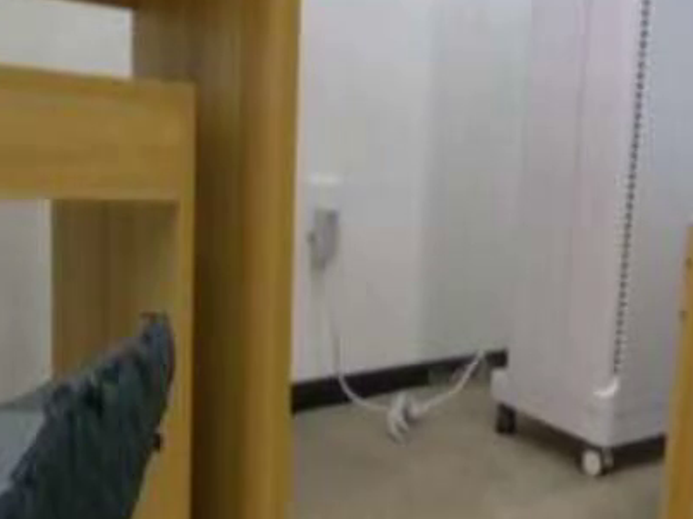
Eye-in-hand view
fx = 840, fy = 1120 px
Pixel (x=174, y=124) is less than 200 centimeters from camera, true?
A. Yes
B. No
A
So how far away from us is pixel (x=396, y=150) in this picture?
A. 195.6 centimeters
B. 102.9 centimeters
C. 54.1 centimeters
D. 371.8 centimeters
A
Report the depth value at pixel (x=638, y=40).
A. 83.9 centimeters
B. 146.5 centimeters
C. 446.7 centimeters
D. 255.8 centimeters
B
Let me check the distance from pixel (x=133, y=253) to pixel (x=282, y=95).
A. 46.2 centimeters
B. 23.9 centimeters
B
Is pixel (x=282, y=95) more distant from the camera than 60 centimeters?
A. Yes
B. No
A
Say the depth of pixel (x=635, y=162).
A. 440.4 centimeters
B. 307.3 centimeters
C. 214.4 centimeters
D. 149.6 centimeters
D
